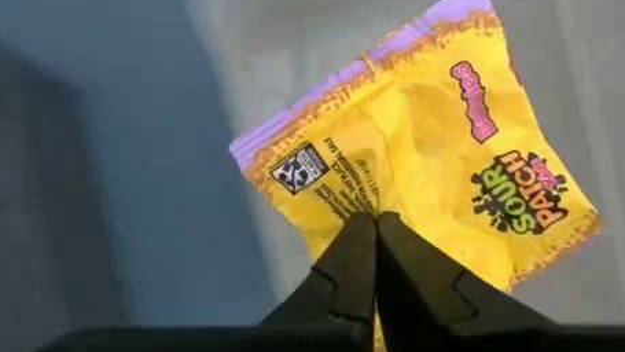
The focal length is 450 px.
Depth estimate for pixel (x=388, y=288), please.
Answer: Approximately 0.085 metres
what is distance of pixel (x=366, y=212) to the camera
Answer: Approximately 0.107 metres
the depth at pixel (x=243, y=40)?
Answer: Approximately 0.235 metres
